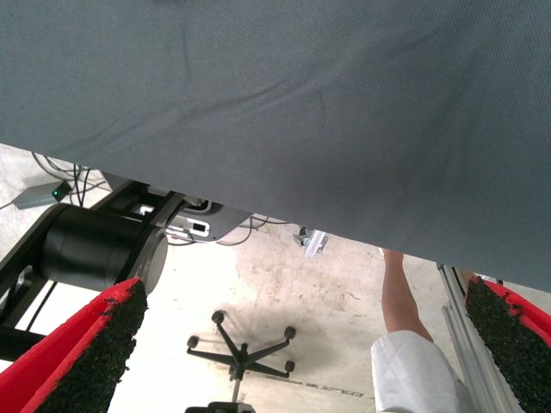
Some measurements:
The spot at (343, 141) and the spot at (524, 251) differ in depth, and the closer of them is the spot at (343, 141).
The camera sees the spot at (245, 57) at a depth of seventeen centimetres.
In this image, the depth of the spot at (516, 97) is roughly seventeen centimetres.
